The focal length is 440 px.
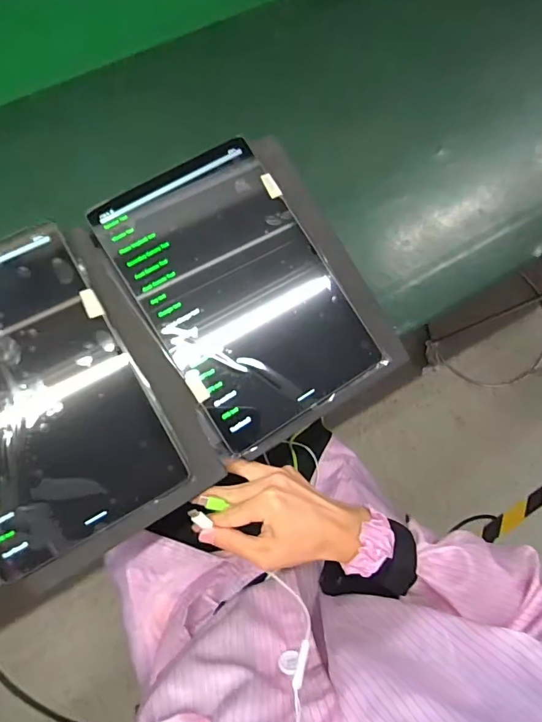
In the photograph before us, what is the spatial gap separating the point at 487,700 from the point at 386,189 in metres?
0.490

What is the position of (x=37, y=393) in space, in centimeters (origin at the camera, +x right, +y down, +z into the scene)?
(-19.4, 2.7, 36.5)

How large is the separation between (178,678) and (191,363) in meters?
0.232

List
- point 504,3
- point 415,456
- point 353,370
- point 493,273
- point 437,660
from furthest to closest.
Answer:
1. point 415,456
2. point 504,3
3. point 493,273
4. point 353,370
5. point 437,660

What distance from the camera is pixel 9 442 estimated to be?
0.359 metres

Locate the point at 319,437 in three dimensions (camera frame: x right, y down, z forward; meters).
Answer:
(0.069, 0.110, 0.632)

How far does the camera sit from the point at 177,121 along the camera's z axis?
0.509 m

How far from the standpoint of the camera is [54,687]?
98.8 cm

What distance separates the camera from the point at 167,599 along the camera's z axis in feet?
1.842

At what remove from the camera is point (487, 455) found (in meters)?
1.238

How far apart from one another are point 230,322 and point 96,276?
123 mm

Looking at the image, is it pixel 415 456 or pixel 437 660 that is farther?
pixel 415 456

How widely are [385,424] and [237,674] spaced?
0.953m

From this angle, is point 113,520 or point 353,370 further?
point 353,370

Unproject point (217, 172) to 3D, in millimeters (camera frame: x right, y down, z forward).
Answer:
(-50, -177, 412)

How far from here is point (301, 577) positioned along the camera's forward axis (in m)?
0.421

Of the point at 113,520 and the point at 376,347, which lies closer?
the point at 113,520

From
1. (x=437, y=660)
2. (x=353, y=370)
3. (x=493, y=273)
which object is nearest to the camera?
(x=437, y=660)

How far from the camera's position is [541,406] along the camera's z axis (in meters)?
1.200

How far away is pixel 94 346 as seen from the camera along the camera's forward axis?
0.375 m

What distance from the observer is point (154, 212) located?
39.8cm

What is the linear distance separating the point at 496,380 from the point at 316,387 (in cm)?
101.7

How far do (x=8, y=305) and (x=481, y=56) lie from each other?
59.2cm
